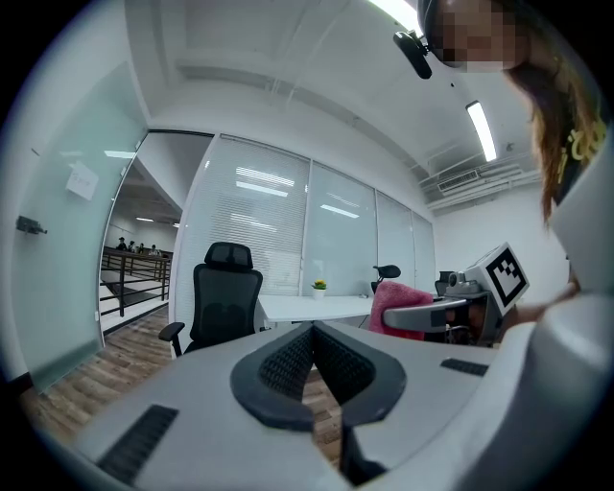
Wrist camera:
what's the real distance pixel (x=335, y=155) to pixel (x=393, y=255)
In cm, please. About 167.6 cm.
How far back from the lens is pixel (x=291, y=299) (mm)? About 1113 mm.
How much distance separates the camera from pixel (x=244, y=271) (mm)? About 1071 mm.
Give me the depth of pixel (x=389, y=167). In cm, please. About 231.6 cm.
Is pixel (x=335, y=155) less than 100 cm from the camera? No.
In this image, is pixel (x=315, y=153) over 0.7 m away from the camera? Yes.
